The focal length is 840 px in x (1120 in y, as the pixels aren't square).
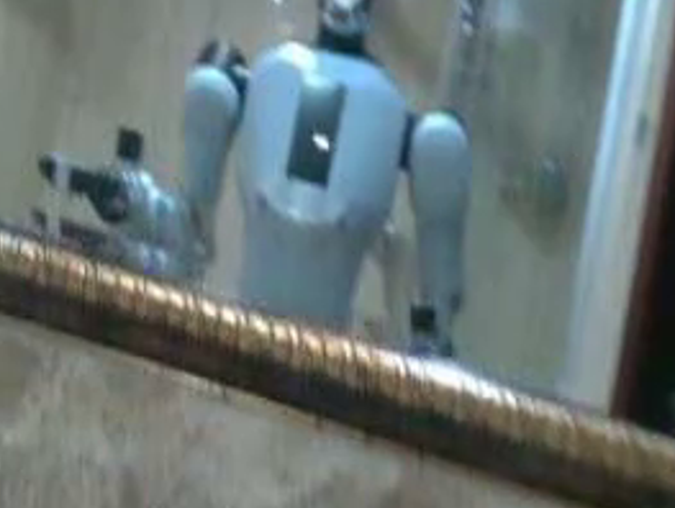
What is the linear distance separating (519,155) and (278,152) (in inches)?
47.59

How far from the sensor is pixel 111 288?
1.989 feet

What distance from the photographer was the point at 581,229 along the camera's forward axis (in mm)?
2420

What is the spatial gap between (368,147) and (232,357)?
0.86m

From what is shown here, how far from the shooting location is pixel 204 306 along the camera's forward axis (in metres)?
0.59

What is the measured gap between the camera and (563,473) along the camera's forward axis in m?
0.58

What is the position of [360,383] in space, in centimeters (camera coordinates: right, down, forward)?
(1.6, 6.8, 59.0)

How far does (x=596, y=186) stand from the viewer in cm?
240.4

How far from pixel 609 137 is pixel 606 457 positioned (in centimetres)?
190.3

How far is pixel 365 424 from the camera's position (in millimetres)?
600

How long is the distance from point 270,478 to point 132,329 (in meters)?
0.13

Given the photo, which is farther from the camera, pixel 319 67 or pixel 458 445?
pixel 319 67

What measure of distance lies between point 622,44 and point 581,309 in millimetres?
560

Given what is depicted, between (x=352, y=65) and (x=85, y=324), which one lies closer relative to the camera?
(x=85, y=324)

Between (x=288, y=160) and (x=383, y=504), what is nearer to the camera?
(x=383, y=504)

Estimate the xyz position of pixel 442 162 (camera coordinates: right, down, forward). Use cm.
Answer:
(18.1, -11.8, 146.0)

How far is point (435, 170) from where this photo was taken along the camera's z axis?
146.1cm

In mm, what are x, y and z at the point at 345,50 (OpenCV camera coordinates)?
(13, -266, 1471)

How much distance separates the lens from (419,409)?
1.933ft

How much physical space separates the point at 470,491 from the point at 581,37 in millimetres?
2037

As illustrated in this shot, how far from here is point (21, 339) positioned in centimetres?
62.6
